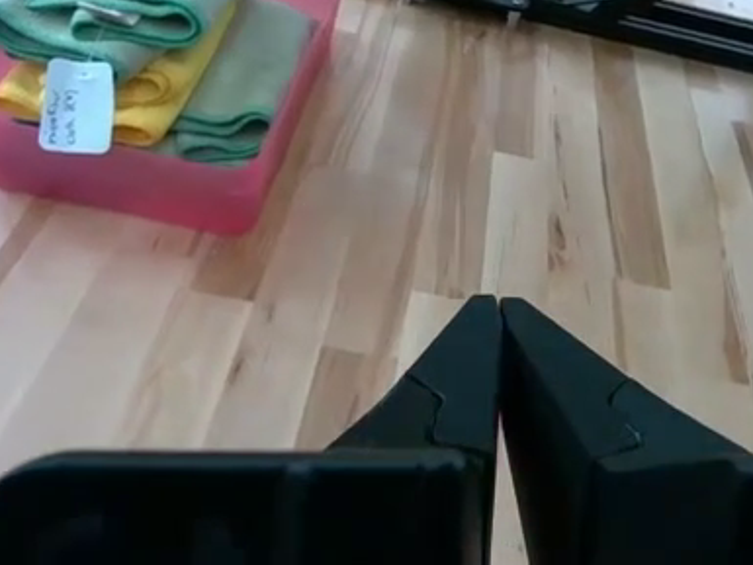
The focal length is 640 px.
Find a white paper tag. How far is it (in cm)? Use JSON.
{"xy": [79, 98], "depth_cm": 32.8}
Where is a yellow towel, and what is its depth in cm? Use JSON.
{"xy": [153, 96], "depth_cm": 36.6}
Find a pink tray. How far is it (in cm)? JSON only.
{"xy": [204, 196], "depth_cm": 36.1}
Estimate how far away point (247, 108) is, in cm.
39.7
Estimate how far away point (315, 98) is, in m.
0.492
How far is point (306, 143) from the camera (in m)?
0.459
